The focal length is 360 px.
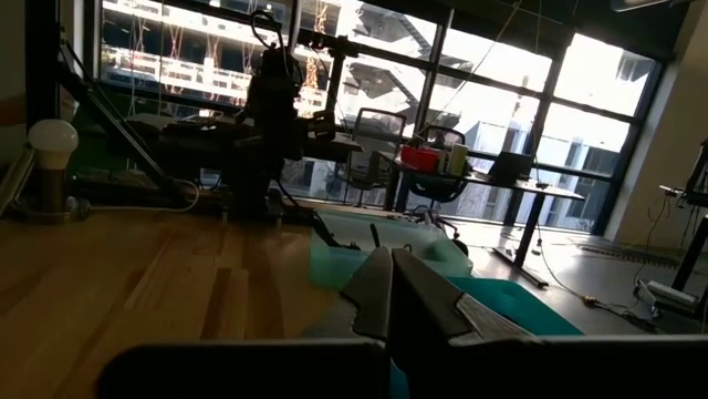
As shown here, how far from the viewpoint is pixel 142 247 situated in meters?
0.534

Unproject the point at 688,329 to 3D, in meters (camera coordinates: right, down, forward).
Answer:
(2.409, 0.955, 2.622)

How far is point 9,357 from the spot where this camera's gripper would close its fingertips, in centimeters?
38.5

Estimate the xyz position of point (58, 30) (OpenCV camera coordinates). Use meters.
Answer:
(-0.488, -0.272, 0.573)

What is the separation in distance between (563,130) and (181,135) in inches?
171.86

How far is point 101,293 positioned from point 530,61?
435.2 cm

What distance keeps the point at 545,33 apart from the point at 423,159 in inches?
95.15

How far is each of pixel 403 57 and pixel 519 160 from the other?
1.535 m

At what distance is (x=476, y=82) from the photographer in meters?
3.799

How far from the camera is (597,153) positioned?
4449mm

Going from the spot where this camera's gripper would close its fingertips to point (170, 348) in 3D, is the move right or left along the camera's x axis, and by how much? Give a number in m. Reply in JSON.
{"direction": "left", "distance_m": 0.029}

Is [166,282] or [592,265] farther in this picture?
[592,265]

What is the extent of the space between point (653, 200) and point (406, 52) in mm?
3633

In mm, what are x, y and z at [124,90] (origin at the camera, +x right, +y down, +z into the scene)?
(-2077, -959, 3123)

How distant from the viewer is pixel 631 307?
286.6 centimetres

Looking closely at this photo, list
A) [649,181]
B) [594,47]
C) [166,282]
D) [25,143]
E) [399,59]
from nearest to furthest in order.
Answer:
[166,282]
[25,143]
[399,59]
[594,47]
[649,181]

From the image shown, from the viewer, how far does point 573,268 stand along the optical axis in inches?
138.82

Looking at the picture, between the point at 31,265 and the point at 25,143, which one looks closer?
the point at 31,265

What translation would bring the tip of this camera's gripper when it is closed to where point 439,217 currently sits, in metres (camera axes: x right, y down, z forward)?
(0.824, 0.172, 3.704)

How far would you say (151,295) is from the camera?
0.426 meters

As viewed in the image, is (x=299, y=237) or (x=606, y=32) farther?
(x=606, y=32)

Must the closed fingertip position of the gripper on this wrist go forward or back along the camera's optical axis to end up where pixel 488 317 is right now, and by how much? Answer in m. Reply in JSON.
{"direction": "back", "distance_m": 0.045}

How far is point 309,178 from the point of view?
3531mm

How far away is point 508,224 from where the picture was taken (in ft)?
14.672

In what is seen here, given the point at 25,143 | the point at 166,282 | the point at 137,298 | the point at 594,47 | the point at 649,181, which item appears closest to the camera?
the point at 137,298

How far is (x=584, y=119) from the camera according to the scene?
425.5cm

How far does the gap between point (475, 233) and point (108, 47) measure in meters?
3.932
